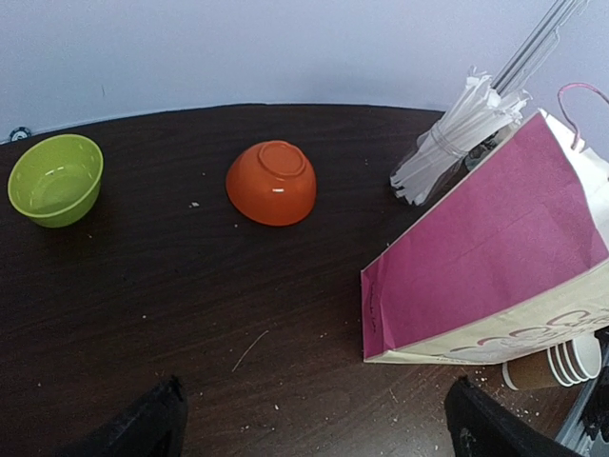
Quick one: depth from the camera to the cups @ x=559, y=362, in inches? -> 11.2
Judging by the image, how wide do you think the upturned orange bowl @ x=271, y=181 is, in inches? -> 4.3
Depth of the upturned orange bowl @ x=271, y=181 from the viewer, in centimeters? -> 34.7
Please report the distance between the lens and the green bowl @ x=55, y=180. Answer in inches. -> 11.2
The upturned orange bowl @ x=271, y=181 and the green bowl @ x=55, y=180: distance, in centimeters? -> 26.1
